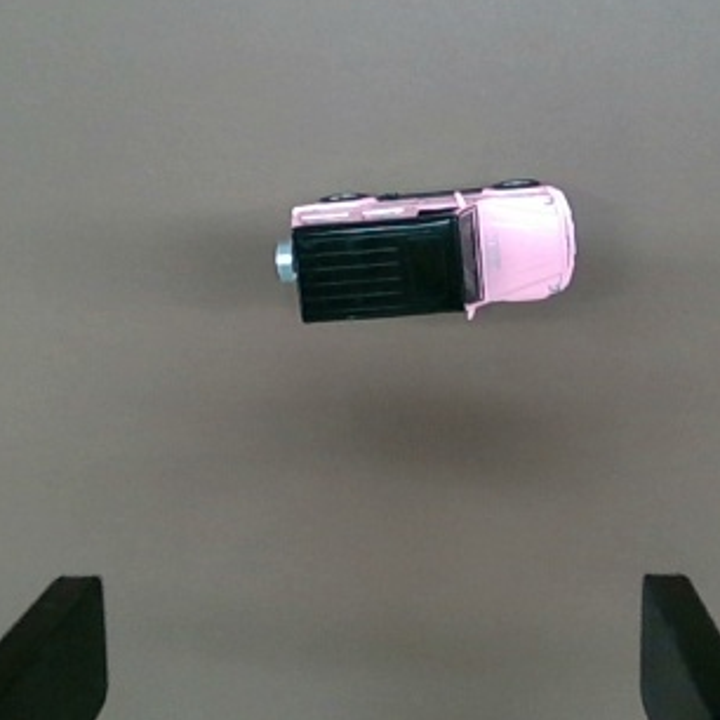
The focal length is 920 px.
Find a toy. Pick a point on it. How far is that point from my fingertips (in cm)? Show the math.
Where the fingertips would meet: pixel (376, 590), depth ≈ 16.4 cm
Toy: pixel (460, 248), depth ≈ 38.3 cm
Forward = object depth - fingertip depth = 38.3 - 16.4 = 21.9 cm
Right of the fingertips ≈ 2.2 cm
Down from the fingertips ≈ -6.1 cm
Straight-line distance = √(forward² + right² + down²) = √(21.9² + 2.2² + (-6.1)²) = 22.8 cm
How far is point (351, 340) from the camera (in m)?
0.442
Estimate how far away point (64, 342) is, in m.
0.448
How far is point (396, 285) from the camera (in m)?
0.387
